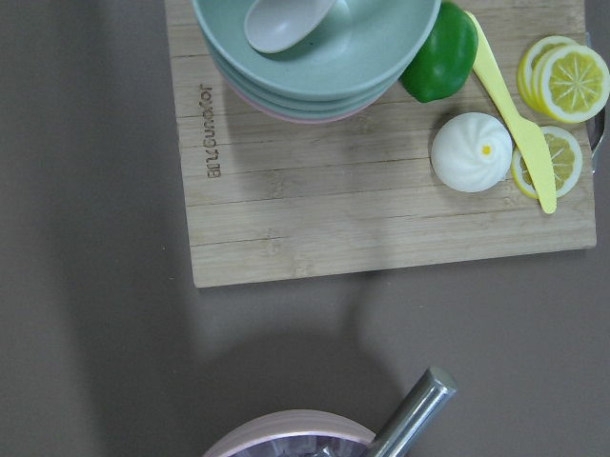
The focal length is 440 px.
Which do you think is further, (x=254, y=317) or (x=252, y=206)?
(x=254, y=317)

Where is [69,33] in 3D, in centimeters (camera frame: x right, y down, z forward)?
(-18.2, -14.9, 33.7)

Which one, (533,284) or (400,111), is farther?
(533,284)

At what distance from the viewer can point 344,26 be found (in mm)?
283

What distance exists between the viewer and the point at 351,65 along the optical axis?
0.270 metres

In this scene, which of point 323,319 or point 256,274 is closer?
point 256,274

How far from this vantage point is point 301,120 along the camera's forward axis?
0.898 ft

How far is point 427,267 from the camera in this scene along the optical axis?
370 millimetres

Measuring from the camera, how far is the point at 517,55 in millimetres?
351

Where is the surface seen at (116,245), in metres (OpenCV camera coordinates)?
(-0.151, 0.014, 0.351)

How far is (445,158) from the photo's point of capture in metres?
0.326

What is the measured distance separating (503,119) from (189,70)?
9.66 inches

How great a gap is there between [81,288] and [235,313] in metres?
0.124

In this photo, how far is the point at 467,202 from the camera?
0.353m

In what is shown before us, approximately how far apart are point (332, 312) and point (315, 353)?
0.123 feet

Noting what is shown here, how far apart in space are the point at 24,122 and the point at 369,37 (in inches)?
10.54

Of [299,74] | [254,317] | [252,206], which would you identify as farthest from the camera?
[254,317]

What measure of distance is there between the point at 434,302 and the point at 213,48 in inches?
10.37

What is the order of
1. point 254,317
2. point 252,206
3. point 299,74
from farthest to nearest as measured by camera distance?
point 254,317 → point 252,206 → point 299,74

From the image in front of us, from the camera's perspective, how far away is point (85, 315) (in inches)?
13.89

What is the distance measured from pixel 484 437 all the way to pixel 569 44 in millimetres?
333

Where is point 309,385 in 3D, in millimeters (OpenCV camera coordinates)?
(3, 133, 370)

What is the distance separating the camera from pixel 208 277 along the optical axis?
341 millimetres
